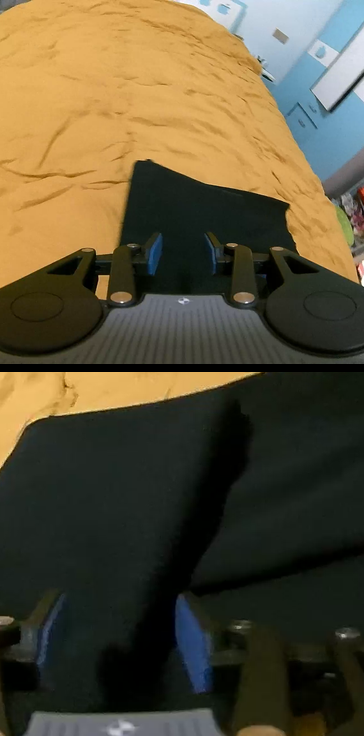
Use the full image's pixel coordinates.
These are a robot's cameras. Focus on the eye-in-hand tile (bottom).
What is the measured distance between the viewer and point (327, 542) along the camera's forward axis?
19.7cm

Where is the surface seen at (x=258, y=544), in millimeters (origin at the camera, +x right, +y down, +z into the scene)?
(31, -3, 193)

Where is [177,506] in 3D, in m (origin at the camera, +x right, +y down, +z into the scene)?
(-0.002, -0.019, 0.195)

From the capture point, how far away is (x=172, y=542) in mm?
189

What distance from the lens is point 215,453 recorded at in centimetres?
20.6

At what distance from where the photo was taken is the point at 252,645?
0.302 feet

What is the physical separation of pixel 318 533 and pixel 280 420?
0.063 meters

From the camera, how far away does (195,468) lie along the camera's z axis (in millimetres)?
202

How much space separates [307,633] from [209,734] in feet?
0.374

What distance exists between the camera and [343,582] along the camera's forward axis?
188 mm

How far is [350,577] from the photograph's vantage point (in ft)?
0.623

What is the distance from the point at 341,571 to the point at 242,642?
0.111 metres

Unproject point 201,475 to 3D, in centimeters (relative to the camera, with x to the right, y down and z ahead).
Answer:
(0.8, -3.3, 20.1)

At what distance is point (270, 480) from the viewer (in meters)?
0.205

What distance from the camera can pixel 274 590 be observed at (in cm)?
18.6
